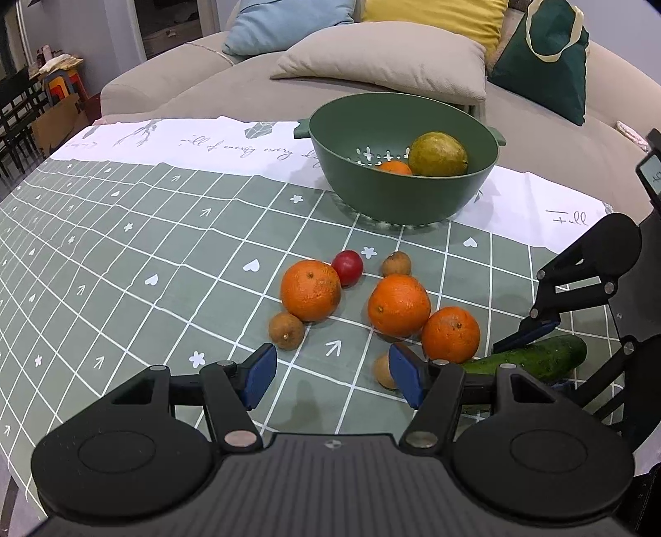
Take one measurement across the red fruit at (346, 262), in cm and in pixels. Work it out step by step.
Real size ~ 2.8 cm
Opposite edges: (341, 251), (356, 283)
Size in pixels = sqrt((356 - 341)**2 + (283 - 251)**2) = 35 px
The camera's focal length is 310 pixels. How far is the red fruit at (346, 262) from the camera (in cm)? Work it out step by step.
Depth = focal length * real size / size in pixels = 310 * 2.8 / 35 = 24.8 cm
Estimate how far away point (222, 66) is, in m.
0.762
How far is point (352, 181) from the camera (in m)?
0.250
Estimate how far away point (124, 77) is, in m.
0.617
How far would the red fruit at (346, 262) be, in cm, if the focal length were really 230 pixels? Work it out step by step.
Depth = focal length * real size / size in pixels = 230 * 2.8 / 35 = 18.4 cm
